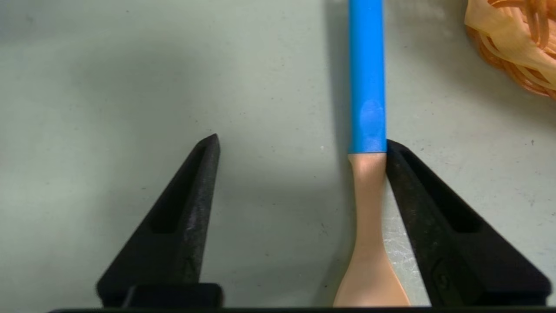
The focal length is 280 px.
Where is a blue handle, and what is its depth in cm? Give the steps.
Position in the image: (366, 109)
Edge pixels: (350, 76), (384, 76)
Size in pixels = 384 - 350 = 34 px
Actual size ~ 1.3 cm
Depth = focal length * actual size / size in pixels = 280 * 1.3 / 34 = 10.7 cm
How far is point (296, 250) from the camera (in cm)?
12.0
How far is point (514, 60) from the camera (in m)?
0.111
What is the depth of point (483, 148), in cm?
12.4
